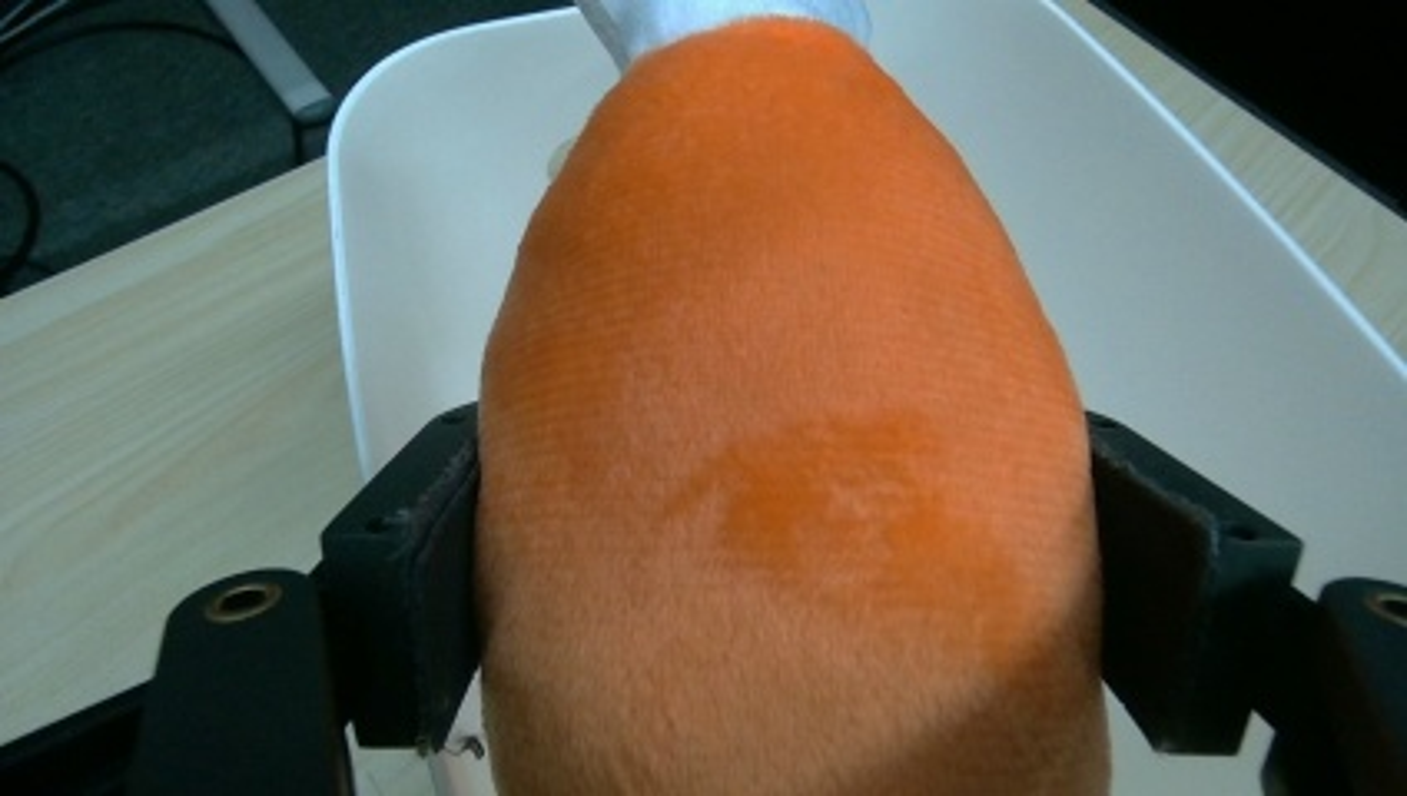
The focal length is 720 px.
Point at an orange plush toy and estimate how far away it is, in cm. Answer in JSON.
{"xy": [781, 412], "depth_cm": 6.0}
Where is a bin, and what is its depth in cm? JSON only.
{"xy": [1226, 333], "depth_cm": 18.0}
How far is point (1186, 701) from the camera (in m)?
0.07
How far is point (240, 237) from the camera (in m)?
0.31
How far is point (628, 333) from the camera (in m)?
0.06
